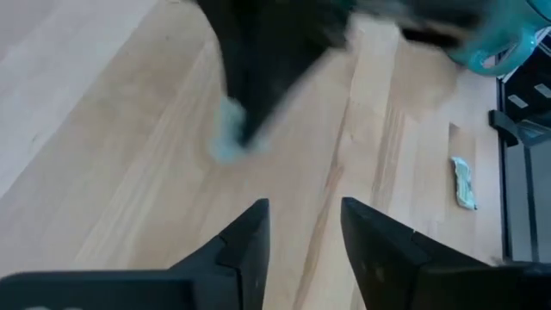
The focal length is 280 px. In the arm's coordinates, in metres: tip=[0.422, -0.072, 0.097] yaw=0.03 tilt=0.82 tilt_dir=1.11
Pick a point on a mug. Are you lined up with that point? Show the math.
Mug: at (519, 17)
Where the gripper would land if it went straight down: (230, 229)
Error right in the picture: about 0.282 m
Error up in the picture: about 0.227 m
Picture right, in the arm's axes = (cos(yaw), sin(yaw)) = (cos(0.03), sin(0.03)) = (1.000, 0.030)
Picture up, in the arm's axes = (-sin(yaw), cos(yaw)) = (-0.030, 1.000)
Move = error right * picture right + error up * picture up = 0.282 * (1.000, 0.030) + 0.227 * (-0.030, 1.000) = (0.275, 0.235) m
New position = tip + move = (0.422, -0.072) + (0.275, 0.235) = (0.697, 0.163) m
Distance to move = sqrt(0.275^2 + 0.235^2) = 0.362 m
Lined up (within 0.02 m)? 0.362 >= 0.02, so no
